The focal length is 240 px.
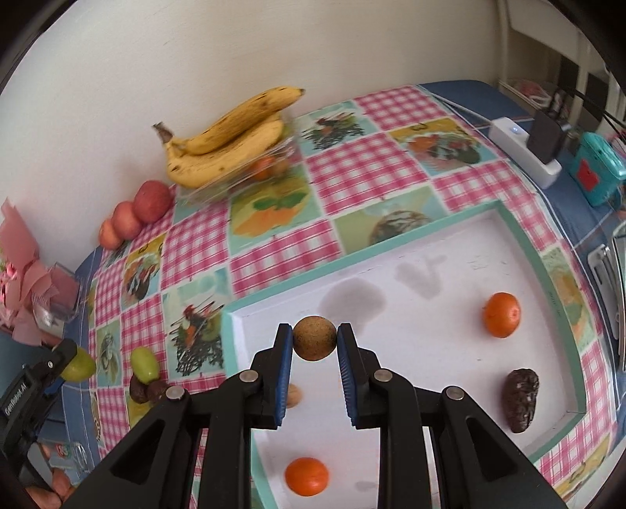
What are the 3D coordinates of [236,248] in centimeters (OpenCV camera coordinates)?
(-8.6, -2.4, 26.5)

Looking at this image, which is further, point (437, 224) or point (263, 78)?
point (263, 78)

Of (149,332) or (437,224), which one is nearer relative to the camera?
(437,224)

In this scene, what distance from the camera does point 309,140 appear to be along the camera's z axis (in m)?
0.324

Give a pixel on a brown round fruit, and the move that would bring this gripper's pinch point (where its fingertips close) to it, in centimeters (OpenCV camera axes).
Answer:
[314,338], offset (0.0, -0.2, -1.1)

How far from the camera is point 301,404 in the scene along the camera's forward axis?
0.180 meters

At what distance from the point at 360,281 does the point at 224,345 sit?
133mm

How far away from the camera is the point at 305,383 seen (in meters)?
0.187

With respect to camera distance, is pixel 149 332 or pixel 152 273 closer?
pixel 149 332

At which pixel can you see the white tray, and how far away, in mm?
(391, 251), 199 mm

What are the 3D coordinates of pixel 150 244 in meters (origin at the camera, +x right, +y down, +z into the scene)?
(-0.275, -0.043, 0.341)

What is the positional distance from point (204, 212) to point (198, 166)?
0.085 m

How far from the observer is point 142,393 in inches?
8.21

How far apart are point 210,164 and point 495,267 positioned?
331mm

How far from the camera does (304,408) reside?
0.178 meters

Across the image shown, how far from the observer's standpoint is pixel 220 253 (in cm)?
26.9

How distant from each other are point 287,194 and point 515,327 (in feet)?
0.895

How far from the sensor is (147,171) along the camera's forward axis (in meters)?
0.364

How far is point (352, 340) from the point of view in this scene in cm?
9.9
